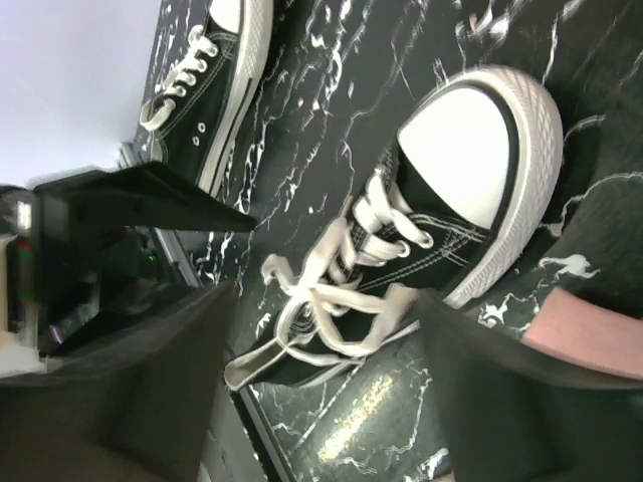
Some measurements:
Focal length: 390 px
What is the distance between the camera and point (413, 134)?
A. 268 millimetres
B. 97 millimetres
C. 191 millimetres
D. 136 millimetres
C

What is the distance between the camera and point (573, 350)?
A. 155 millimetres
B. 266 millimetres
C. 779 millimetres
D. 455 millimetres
A

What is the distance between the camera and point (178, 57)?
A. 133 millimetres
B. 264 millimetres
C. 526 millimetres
C

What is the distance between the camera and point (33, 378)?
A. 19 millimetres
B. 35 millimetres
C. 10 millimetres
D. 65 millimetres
D

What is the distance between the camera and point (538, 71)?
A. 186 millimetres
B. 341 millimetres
A

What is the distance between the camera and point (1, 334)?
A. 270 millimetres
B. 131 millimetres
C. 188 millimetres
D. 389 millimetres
C

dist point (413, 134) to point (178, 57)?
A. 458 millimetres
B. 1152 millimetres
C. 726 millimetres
A

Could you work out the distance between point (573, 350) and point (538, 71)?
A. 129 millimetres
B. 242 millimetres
A

